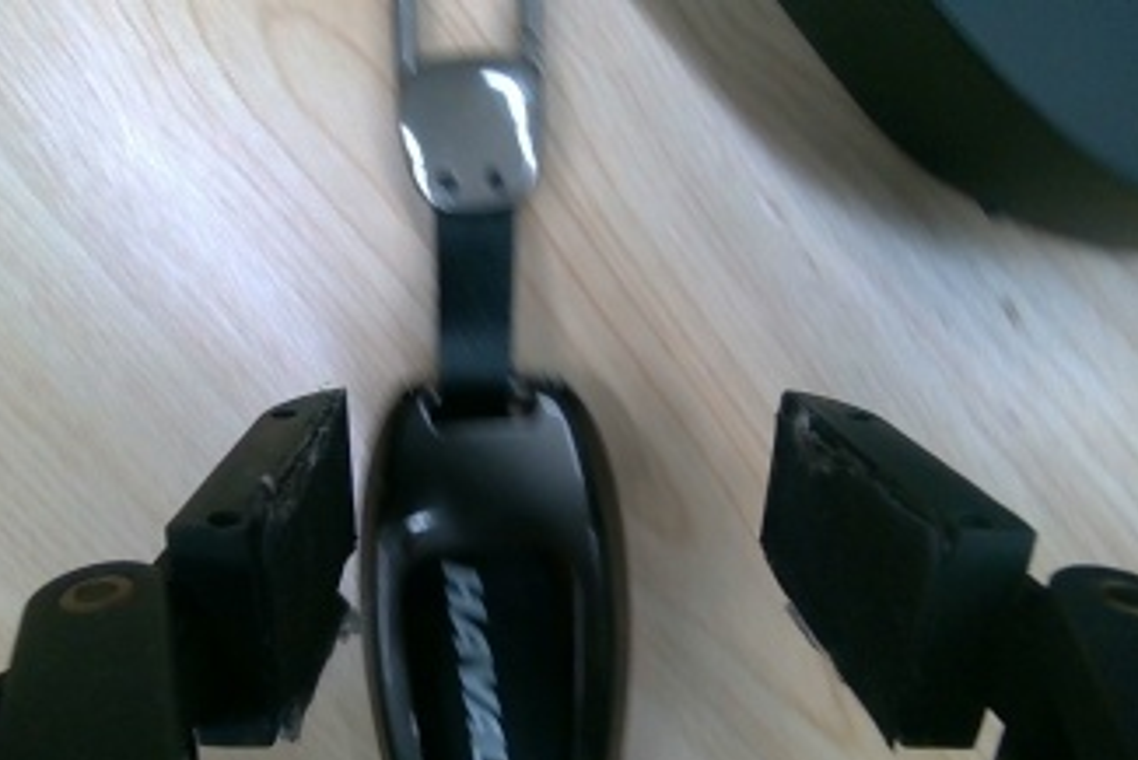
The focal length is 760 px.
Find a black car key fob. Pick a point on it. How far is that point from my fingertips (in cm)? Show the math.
Where the fingertips would meet: at (559, 464), depth ≈ 11.2 cm
Black car key fob: at (491, 565), depth ≈ 11.1 cm
Ahead = object depth - fingertip depth = 11.1 - 11.2 = -0.1 cm
Right of the fingertips ≈ -1.0 cm
Down from the fingertips ≈ 1.5 cm
Straight-line distance = √(ahead² + right² + down²) = √((-0.1)² + (-1.0)² + 1.5²) = 1.8 cm
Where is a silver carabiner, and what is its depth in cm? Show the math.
Pixel: (470, 96)
Opposite edges: (400, 106), (540, 106)
Size in pixels = 540 - 400 = 140 px
Physical size ≈ 2.0 cm
Distance = focal length × physical size / size in pixels = 760 × 2.0 / 140 = 10.9 cm
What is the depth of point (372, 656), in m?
0.115
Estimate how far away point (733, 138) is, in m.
0.113
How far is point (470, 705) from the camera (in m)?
0.119
